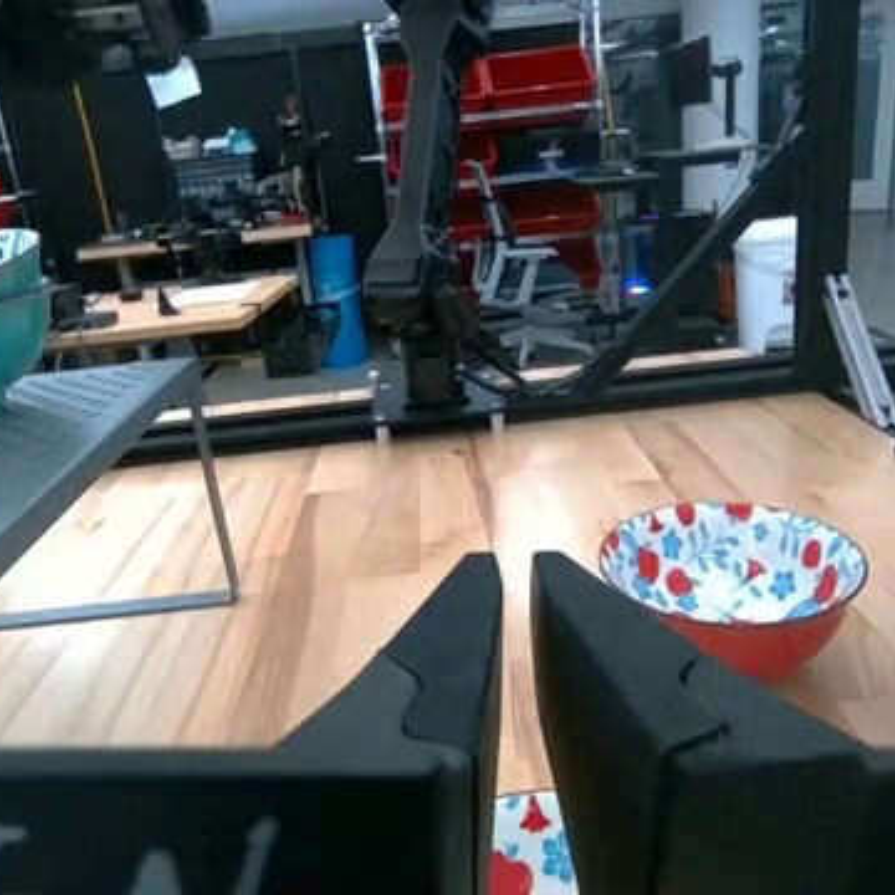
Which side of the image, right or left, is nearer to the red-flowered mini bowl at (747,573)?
right
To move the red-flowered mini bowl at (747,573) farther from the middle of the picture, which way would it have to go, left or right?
right
